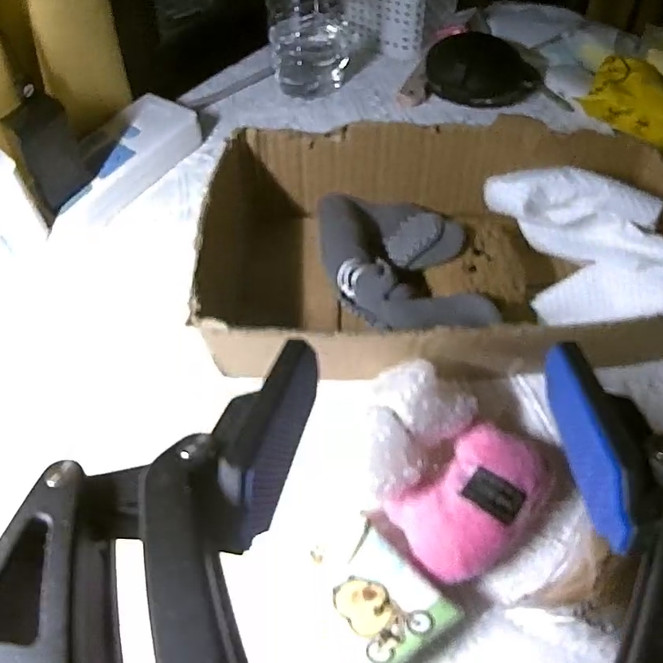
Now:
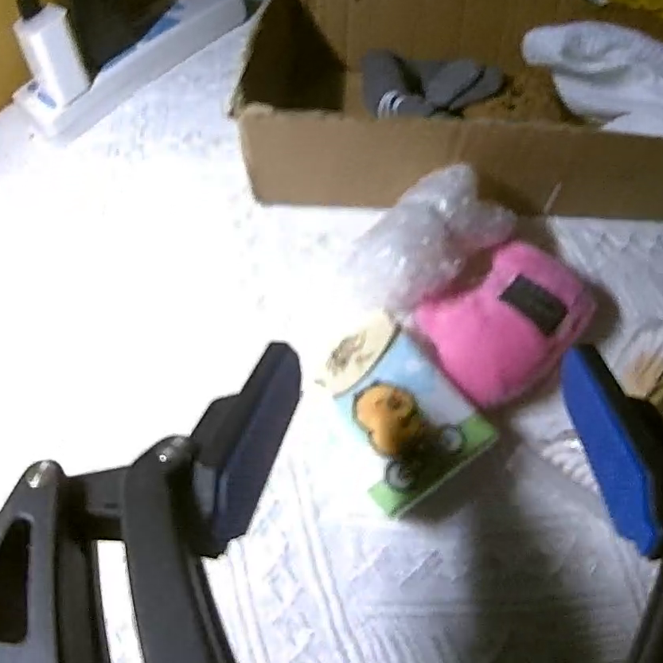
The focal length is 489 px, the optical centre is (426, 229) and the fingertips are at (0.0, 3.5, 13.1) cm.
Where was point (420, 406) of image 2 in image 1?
[391, 596]
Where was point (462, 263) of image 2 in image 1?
[425, 463]
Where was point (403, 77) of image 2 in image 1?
[362, 235]
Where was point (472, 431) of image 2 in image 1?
[439, 614]
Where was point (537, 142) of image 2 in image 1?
[496, 340]
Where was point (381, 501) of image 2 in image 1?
out of view
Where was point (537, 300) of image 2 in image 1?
[497, 491]
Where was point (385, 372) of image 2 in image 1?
[358, 567]
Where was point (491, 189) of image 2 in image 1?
[453, 370]
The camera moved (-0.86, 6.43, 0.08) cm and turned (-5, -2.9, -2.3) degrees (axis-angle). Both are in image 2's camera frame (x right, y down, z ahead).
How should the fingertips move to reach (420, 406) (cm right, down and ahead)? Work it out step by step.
Same point in image 1: (391, 596)
Lens distortion: too large to triangulate
Depth ≈ 15.5 cm
Right of the camera ≈ -0.2 cm
Down from the camera ≈ 5.9 cm
Offset = (right, down, depth) - fingertips = (-0.2, 5.9, 15.5) - (0.0, 3.5, 13.1) = (-0.2, 2.4, 2.4) cm
Between the fingers? no
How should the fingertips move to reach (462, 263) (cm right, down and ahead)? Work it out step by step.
Same point in image 1: (425, 463)
Lens distortion: too large to triangulate
Depth ≈ 18.9 cm
Right of the camera = (x - centre x) * depth / focal length = (462 - 426) * 18.9 / 489 = 1.4 cm
Down from the camera = (y - centre y) * depth / focal length = (263 - 229) * 18.9 / 489 = 1.3 cm
Offset = (right, down, depth) - fingertips = (1.4, 1.3, 18.9) - (0.0, 3.5, 13.1) = (1.4, -2.2, 5.8) cm
Between the fingers? no
